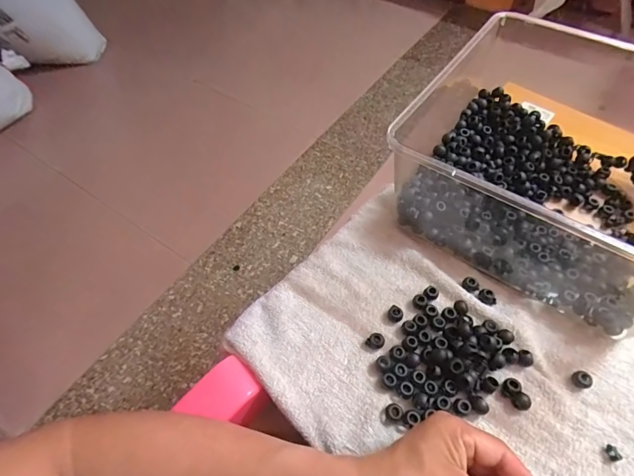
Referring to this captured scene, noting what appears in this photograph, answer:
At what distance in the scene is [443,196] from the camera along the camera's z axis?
1.429 feet

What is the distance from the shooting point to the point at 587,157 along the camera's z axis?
500 mm

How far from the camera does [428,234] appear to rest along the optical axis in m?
0.430

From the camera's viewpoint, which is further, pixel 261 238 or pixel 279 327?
pixel 261 238

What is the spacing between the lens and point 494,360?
360mm

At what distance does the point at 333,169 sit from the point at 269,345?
0.909 meters

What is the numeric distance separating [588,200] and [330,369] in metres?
0.387

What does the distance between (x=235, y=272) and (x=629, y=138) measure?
848mm

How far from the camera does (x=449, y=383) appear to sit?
1.137 feet

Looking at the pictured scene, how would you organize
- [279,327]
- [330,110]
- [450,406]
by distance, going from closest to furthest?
[450,406]
[279,327]
[330,110]

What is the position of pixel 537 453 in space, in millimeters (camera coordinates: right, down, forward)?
(190, 186, 323)

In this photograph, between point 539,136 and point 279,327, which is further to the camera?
point 539,136

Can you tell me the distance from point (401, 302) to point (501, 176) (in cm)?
20.9

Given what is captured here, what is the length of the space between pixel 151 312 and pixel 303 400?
2.326ft

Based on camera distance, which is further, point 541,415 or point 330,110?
point 330,110

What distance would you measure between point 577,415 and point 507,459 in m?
0.122

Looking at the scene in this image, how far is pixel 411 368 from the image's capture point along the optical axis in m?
0.357

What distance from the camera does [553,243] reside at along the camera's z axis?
0.425 meters

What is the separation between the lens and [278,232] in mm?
1083

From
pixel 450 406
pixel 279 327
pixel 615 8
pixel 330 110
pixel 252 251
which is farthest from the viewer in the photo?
pixel 330 110

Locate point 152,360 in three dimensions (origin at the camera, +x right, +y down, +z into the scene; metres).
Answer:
(-0.381, 0.283, 0.867)

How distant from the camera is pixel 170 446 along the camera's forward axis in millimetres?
278

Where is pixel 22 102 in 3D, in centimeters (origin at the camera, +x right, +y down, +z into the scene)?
(-105.8, -48.5, 134.3)
